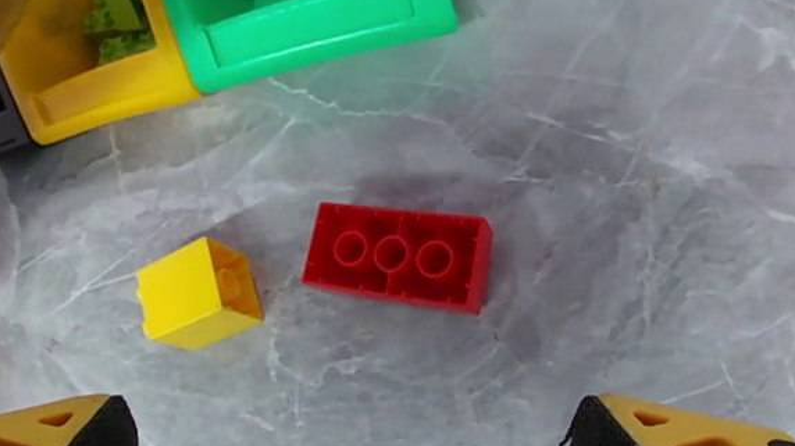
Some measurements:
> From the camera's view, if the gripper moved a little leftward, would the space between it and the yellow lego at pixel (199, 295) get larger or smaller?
smaller
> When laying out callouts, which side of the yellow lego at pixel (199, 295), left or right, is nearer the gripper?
right
